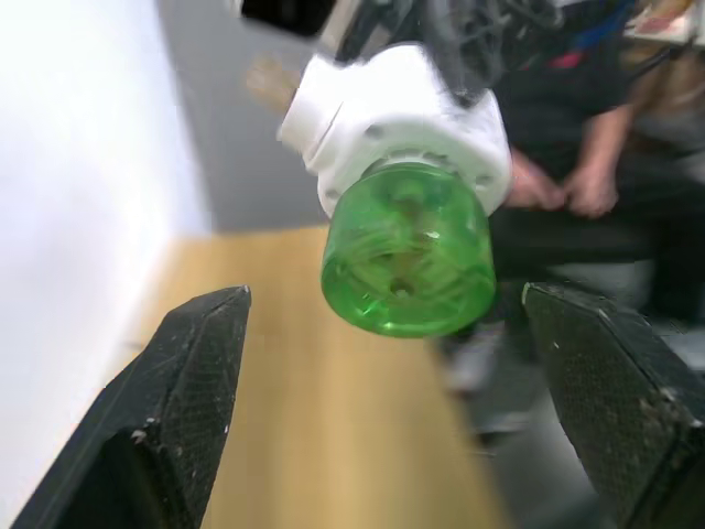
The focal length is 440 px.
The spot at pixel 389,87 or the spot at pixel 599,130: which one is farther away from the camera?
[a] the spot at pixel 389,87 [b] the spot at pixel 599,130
b

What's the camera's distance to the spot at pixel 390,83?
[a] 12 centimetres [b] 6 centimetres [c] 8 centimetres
a

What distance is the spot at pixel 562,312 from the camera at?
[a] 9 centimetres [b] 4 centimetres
a

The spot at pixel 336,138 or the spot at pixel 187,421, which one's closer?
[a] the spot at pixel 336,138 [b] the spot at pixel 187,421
b

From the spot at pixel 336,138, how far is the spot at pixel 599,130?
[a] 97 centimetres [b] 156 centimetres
a

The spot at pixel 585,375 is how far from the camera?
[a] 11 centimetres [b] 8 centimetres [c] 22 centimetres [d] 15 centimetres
b

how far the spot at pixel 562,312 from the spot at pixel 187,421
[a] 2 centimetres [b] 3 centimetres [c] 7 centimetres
c

